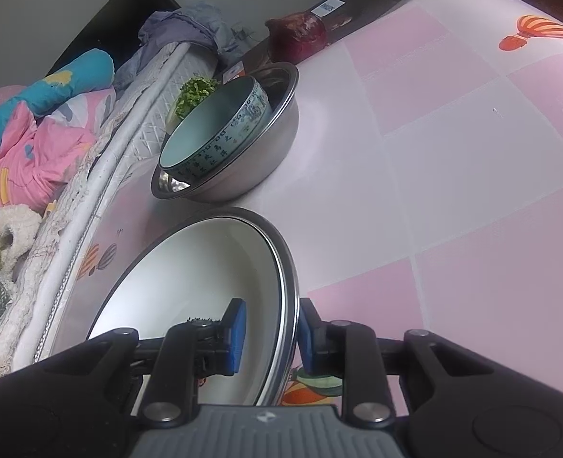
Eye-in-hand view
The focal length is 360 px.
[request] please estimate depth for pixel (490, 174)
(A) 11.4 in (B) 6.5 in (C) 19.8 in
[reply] B
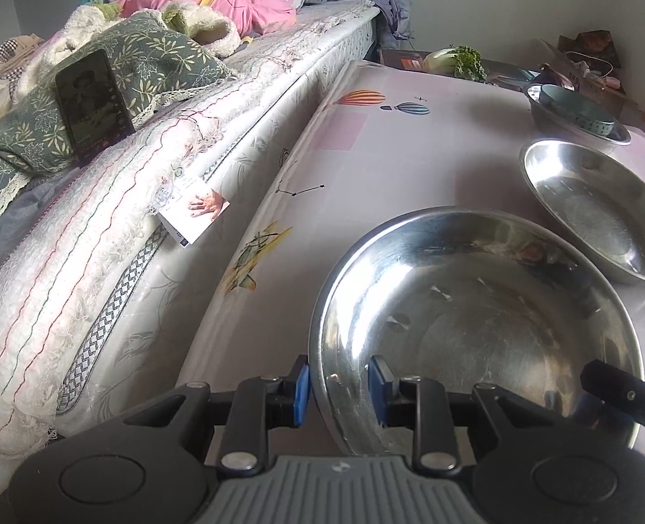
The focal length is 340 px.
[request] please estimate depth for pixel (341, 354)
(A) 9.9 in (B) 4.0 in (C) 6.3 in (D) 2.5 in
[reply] C
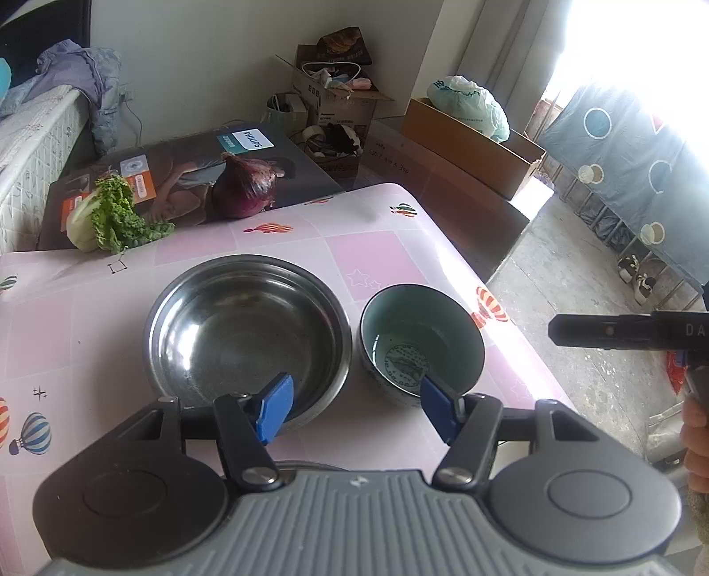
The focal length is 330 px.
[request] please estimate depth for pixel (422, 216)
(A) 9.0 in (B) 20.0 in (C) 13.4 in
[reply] B
